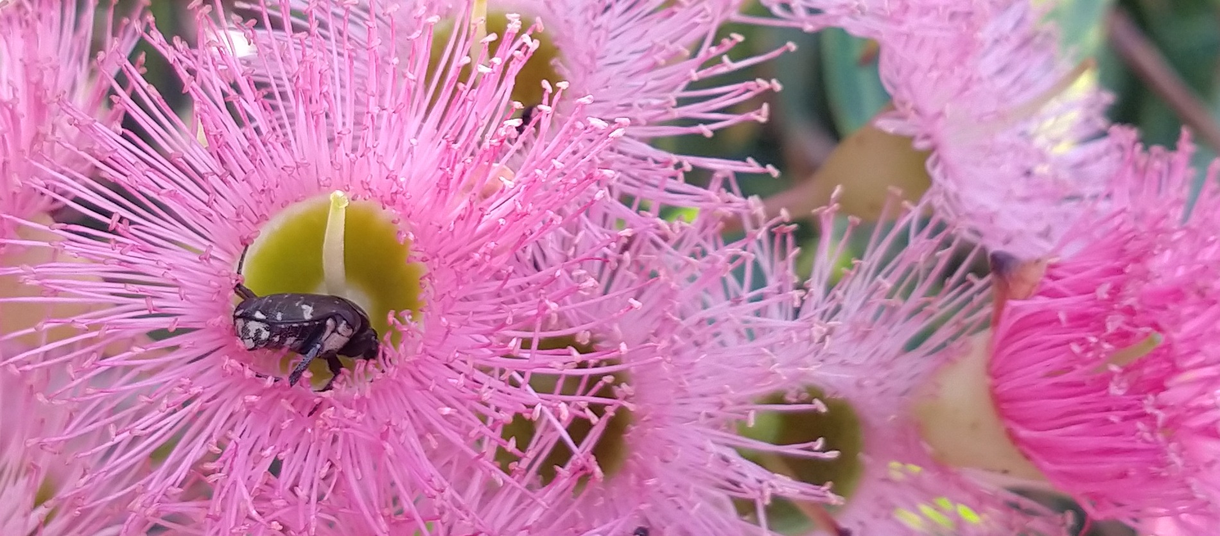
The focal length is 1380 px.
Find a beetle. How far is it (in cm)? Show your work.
Pixel: (305, 328)
Endpoints: (233, 312), (379, 345)
Apparent size = sqrt((379 - 233)^2 + (345 - 312)^2) = 150 px
True size: about 1.2 cm
Depth = focal length * true size / apparent size = 1380 * 1.2 / 150 = 11.0 cm
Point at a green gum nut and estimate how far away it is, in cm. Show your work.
Pixel: (321, 268)
Endpoints: (257, 238), (421, 287)
Apparent size = sqrt((421 - 257)^2 + (287 - 238)^2) = 171 px
True size: about 1.5 cm
Depth = focal length * true size / apparent size = 1380 * 1.5 / 171 = 12.1 cm
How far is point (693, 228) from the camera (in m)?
0.127
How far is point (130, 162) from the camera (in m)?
0.111
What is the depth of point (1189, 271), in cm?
11.7
